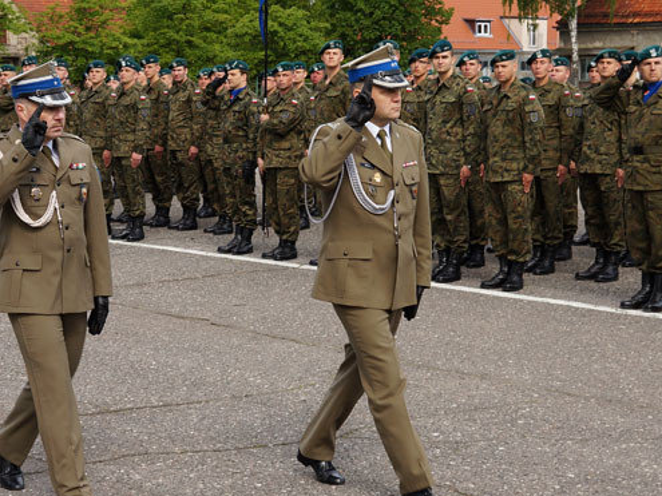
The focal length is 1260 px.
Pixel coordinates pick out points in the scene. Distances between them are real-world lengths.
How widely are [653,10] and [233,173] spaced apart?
181ft

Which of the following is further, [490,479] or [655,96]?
[655,96]

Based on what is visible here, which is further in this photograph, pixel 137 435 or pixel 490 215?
pixel 490 215

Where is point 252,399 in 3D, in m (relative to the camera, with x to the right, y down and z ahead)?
(-0.48, 0.92, 7.64)

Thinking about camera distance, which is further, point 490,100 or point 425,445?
point 490,100

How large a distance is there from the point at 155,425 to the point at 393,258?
6.56 ft

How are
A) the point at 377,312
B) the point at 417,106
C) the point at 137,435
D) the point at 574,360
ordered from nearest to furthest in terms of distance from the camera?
1. the point at 377,312
2. the point at 137,435
3. the point at 574,360
4. the point at 417,106

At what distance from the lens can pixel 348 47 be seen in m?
69.4

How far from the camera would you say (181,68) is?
1675cm

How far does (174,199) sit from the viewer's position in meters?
20.8

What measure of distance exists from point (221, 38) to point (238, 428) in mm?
47880

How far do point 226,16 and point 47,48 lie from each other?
15.9m

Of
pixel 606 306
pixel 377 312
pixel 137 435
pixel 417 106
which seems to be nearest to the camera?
pixel 377 312

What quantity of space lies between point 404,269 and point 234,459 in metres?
1.41

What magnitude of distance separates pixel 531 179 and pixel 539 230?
103 centimetres

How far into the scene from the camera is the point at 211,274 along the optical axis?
1268 cm

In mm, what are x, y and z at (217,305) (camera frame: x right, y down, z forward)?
(-983, 497, 10916)

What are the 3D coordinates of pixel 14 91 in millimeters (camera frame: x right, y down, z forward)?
(-1428, -705, 5691)

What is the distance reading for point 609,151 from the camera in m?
12.4

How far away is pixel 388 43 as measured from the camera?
615 cm

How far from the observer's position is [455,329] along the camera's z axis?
32.1 ft

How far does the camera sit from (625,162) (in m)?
11.4

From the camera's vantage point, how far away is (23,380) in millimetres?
8122
